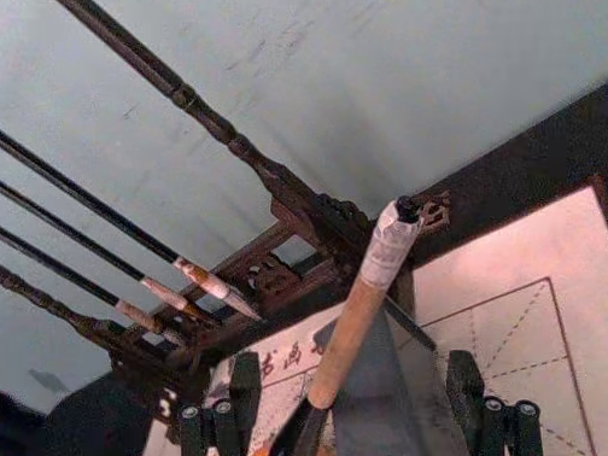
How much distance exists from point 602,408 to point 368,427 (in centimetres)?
10.3

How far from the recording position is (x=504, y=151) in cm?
36.3

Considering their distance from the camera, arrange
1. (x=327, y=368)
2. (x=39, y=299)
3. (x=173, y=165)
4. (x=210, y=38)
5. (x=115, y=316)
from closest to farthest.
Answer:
(x=327, y=368), (x=210, y=38), (x=39, y=299), (x=173, y=165), (x=115, y=316)

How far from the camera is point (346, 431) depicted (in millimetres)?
221

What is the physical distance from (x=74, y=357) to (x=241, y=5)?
2.144 ft

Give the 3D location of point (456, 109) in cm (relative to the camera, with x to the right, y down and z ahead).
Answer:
(11.9, -9.3, 36.1)

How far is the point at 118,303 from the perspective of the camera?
383 millimetres

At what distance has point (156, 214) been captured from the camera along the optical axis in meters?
0.507

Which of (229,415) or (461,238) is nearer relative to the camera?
(229,415)

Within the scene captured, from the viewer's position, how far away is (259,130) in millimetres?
408

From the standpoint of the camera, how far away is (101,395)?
74.5 centimetres

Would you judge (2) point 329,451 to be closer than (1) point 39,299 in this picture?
Yes

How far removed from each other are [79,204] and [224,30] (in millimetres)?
272

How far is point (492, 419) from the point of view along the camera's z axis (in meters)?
0.134

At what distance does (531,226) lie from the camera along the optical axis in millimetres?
291

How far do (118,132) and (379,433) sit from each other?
353 mm

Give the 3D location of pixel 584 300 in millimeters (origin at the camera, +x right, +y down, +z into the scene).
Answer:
(144, 38, 236)

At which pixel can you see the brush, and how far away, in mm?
(354, 313), 188 mm
